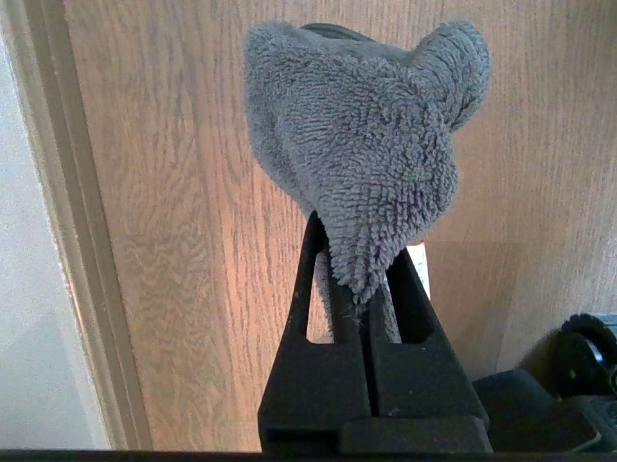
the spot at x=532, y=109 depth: 17 inches.
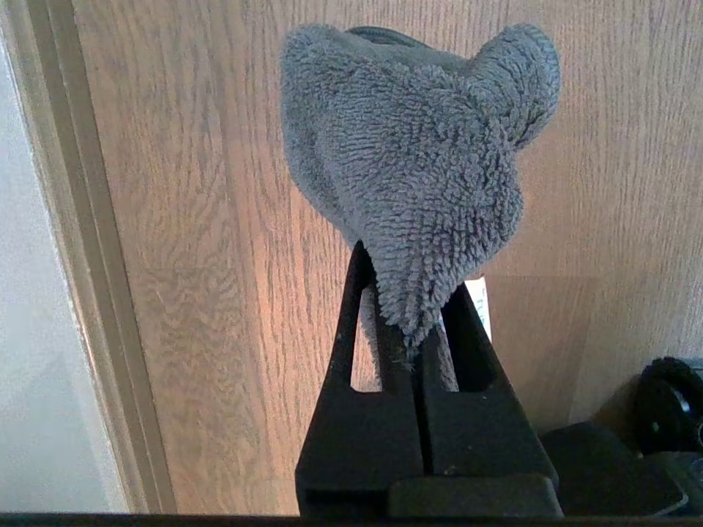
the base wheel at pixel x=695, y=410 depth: 17 inches.
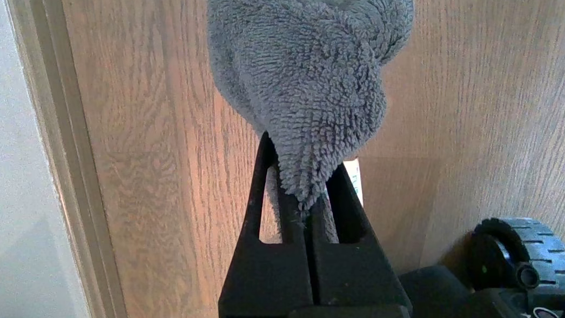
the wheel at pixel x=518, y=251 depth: 18 inches.
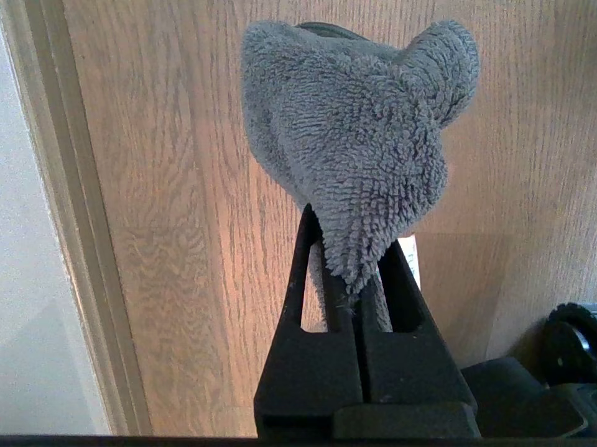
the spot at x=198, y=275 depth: 20 inches.
